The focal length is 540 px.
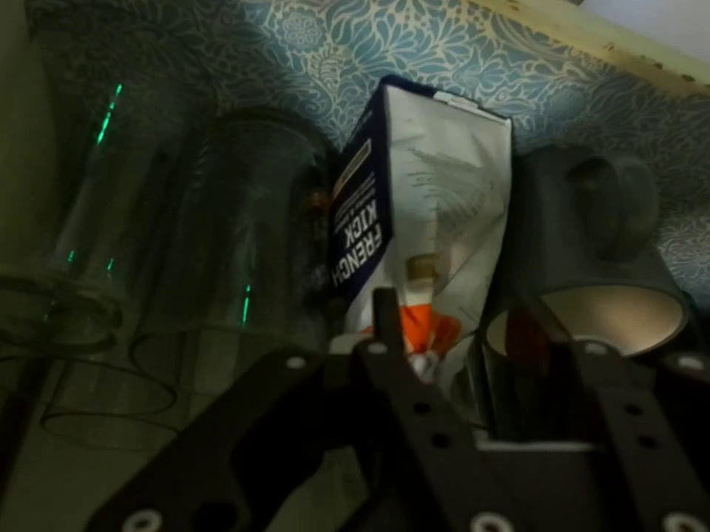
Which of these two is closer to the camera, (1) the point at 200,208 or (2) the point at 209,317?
(2) the point at 209,317

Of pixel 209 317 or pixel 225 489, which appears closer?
pixel 225 489

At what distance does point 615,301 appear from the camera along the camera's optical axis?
0.837 feet

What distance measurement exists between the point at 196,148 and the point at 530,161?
17.6 centimetres

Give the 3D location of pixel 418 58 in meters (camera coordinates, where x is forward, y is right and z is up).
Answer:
(0.253, 0.030, 0.097)

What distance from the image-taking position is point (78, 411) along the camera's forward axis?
33.0 centimetres

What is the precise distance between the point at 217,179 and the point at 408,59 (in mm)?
108

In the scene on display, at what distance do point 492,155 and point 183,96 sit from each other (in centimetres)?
15.4

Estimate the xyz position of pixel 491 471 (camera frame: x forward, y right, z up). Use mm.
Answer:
(80, 20, -30)

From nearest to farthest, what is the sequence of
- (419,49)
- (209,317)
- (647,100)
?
(209,317)
(419,49)
(647,100)

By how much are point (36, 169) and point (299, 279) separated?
142 mm

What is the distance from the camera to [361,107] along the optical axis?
280 millimetres

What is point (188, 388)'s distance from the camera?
27.5 cm

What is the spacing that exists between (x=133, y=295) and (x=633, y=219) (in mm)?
211

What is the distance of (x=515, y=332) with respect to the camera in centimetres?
16.6

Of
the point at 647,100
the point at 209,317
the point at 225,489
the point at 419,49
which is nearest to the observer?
the point at 225,489

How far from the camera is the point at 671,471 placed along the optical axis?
3.15 inches

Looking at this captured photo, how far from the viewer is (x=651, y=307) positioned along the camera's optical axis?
0.251 metres

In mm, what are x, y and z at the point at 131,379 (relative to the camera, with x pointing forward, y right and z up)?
(328, -135, -69)

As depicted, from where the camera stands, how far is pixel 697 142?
0.293m

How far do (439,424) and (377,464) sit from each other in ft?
0.065

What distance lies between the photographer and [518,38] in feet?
0.797

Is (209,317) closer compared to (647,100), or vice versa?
(209,317)
